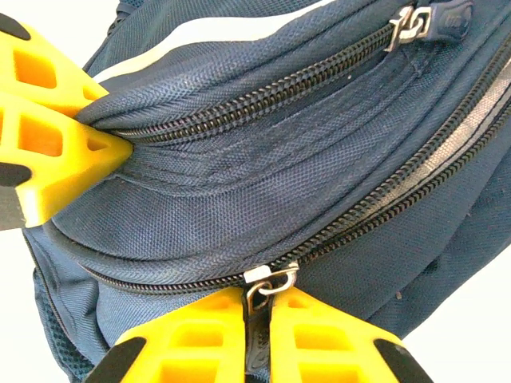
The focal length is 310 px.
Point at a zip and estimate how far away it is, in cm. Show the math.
Pixel: (412, 24)
Opposite edges: (131, 141), (439, 21)
Span in pixels = sqrt((439 - 131)^2 + (141 - 21)^2) = 331 px
True span ≈ 9.7 cm
Distance = focal length * true span / span in pixels = 310 * 9.7 / 331 = 9.1 cm
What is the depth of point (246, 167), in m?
0.088
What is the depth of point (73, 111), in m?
0.088
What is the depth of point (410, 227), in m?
0.107
